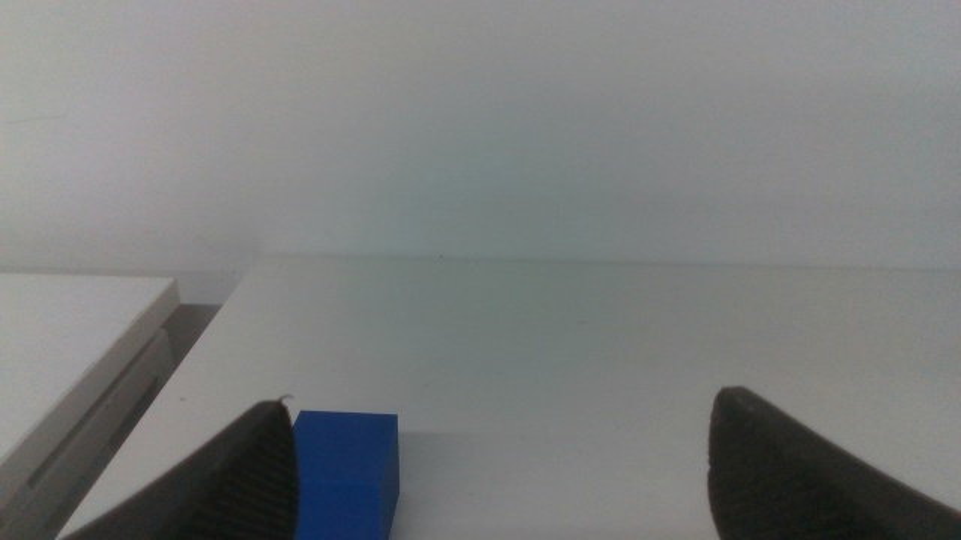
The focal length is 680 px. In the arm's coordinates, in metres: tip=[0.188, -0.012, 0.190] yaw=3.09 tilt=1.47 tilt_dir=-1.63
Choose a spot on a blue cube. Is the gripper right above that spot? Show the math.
Blue cube: pixel (349, 459)
Spot straight below the gripper: below the picture
Gap right in the picture: about -0.056 m
Gap up in the picture: about 0.151 m
Picture right, in the arm's axes = (cos(yaw), sin(yaw)) = (cos(3.09), sin(3.09)) = (-0.999, 0.052)
Picture up, in the arm's axes = (-sin(yaw), cos(yaw)) = (-0.052, -0.999)
Move = gap right * picture right + gap up * picture up = -0.056 * (-0.999, 0.052) + 0.151 * (-0.052, -0.999) = (0.048, -0.154) m
Goal = tip + move = (0.188, -0.012) + (0.048, -0.154) = (0.236, -0.166) m
Length of the move = sqrt(0.048^2 + (-0.154)^2) = 0.161 m
Lined up (within 0.02 m)? 0.161 >= 0.02, so no
